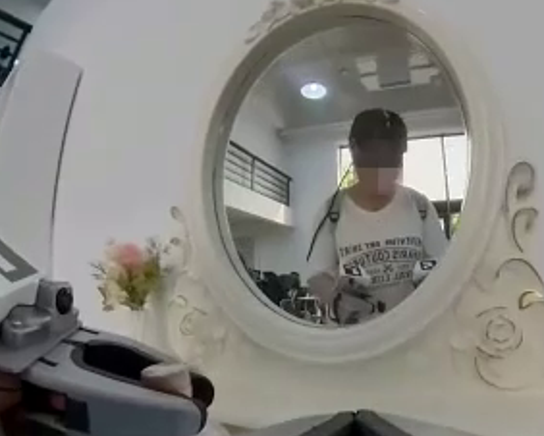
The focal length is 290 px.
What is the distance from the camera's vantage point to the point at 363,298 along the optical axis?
0.413 meters

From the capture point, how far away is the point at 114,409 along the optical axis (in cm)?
12.9

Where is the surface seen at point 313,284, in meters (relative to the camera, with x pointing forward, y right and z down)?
(0.468, 0.066, 0.109)

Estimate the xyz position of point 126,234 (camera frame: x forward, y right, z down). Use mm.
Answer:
(713, -354, 32)

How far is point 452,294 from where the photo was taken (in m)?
0.315

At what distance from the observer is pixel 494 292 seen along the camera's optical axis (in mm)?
289

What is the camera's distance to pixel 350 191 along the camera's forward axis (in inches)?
18.79

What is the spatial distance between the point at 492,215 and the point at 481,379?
0.734ft

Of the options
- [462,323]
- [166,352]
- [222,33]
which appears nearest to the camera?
[462,323]

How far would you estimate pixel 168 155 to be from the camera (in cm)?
67.3

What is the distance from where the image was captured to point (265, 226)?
1.793 feet

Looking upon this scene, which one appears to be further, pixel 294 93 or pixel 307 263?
pixel 294 93

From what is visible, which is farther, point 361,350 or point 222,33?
point 222,33

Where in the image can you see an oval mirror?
(353, 193)

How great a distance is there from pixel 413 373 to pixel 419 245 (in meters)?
0.185

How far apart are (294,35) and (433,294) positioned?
1.843 feet

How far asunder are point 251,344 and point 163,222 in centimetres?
32.4

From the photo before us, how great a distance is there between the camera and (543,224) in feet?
0.903
